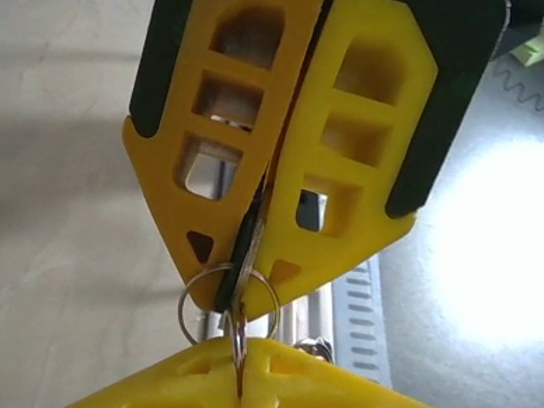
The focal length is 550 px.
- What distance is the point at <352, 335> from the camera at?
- It's 41.3 cm away.
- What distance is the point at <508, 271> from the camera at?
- It's 49.1 cm away.
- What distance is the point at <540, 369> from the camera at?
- It's 44.2 cm away.
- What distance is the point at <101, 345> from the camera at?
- It's 35.7 cm away.
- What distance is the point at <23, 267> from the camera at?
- It's 37.1 cm away.
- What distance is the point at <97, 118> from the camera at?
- It's 46.2 cm away.
